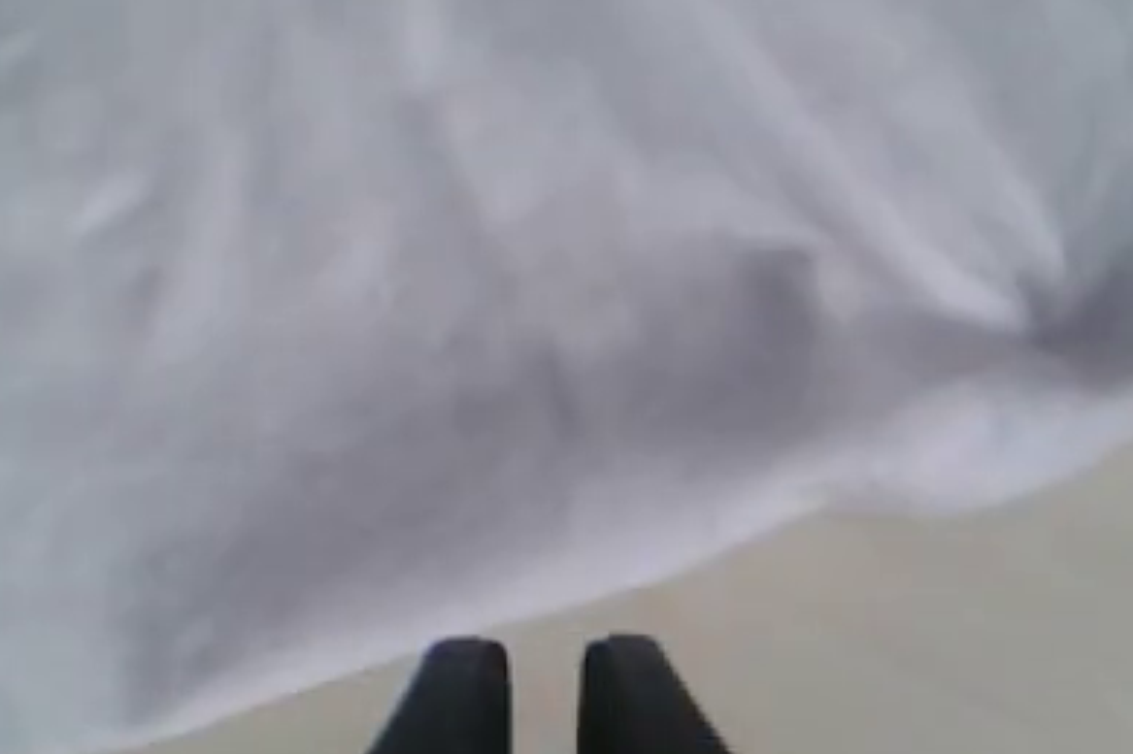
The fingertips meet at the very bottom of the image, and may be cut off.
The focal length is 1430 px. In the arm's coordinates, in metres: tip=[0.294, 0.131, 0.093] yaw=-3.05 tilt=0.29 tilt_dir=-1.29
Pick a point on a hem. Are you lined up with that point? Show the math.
Hem: at (484, 580)
Where the gripper would land: (568, 507)
Offset right in the image ≈ -0.013 m
Offset up in the image ≈ -0.012 m
Image right, in the arm's axes = (cos(yaw), sin(yaw)) = (cos(-3.05), sin(-3.05)) = (-0.996, -0.091)
Image up, in the arm's axes = (-sin(yaw), cos(yaw)) = (0.091, -0.996)
Move = offset right * image right + offset up * image up = -0.013 * (-0.996, -0.091) + (-0.012) * (0.091, -0.996) = (0.012, 0.013) m
Target = tip + move = (0.294, 0.131) + (0.012, 0.013) = (0.306, 0.144) m
Length of the move = sqrt(0.012^2 + 0.013^2) = 0.018 m
Lined up (within 0.02 m)? 0.018 < 0.02, so yes
